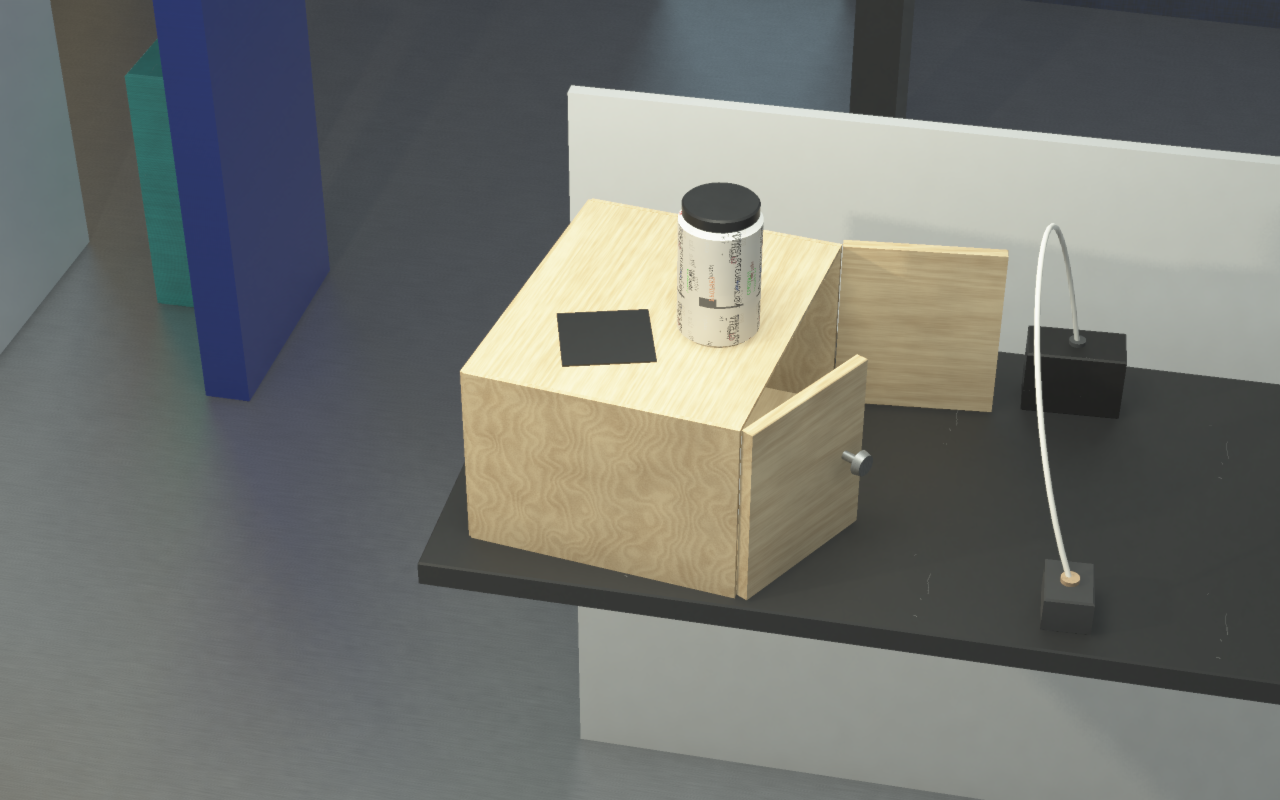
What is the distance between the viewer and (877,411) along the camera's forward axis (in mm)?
2591

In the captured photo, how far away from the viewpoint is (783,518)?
2.304 metres

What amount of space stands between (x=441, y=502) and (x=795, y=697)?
889mm

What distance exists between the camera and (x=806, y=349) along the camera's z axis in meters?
2.571

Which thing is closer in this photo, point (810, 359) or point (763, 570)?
point (763, 570)

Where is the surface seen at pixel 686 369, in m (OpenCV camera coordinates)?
(0.047, -0.031, 2.287)

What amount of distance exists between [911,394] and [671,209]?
1.596ft

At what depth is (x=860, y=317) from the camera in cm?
253.2

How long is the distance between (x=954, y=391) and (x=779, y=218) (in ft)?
1.384

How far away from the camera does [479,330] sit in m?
4.415

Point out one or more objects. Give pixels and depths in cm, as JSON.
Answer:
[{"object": "tile", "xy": [606, 338], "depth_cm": 232.8}]

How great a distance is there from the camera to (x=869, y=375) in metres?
2.576

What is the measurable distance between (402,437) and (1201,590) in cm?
206.4

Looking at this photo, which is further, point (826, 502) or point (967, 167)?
point (967, 167)

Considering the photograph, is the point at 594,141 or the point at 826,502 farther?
the point at 594,141

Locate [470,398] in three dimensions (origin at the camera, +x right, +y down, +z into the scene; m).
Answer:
(-0.172, -0.002, 2.295)

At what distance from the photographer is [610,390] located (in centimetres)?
225.6

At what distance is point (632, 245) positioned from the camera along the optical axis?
2482 millimetres
